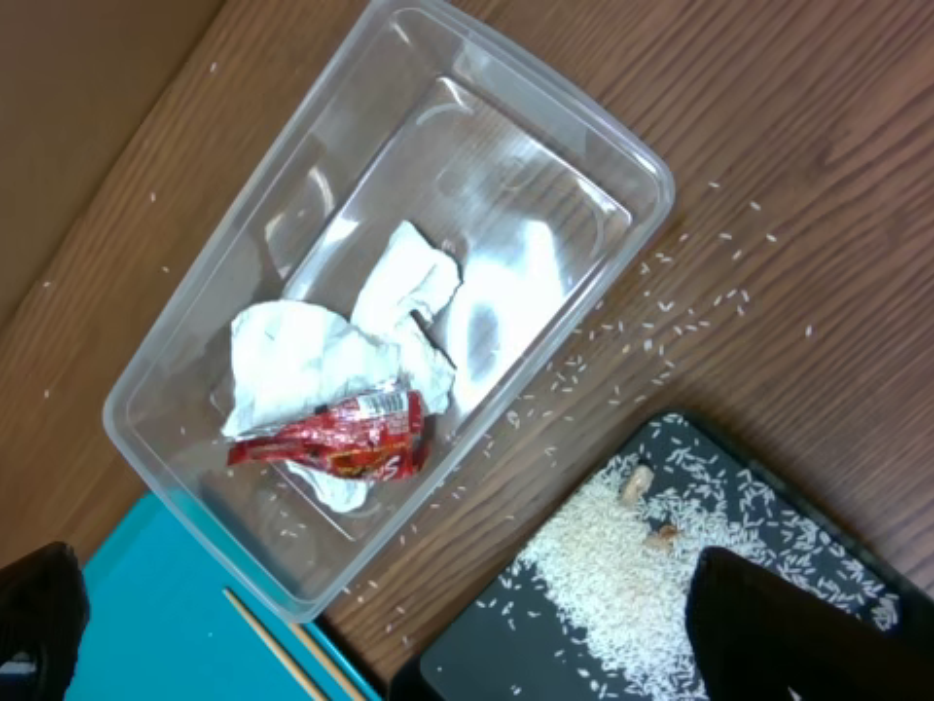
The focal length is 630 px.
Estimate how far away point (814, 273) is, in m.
0.351
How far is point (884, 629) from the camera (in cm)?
34.3
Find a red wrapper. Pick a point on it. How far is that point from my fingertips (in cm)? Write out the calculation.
Where the fingertips would meet: at (382, 579), depth ≈ 9.5 cm
Red wrapper: at (357, 441), depth ≈ 41.4 cm
Forward = object depth − fingertip depth = 41.4 − 9.5 = 31.9 cm
Right of the fingertips ≈ -1.7 cm
Down from the fingertips ≈ 2.6 cm
Straight-line distance = √(forward² + right² + down²) = √(31.9² + (-1.7)² + 2.6²) = 32.1 cm
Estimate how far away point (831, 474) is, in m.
0.353
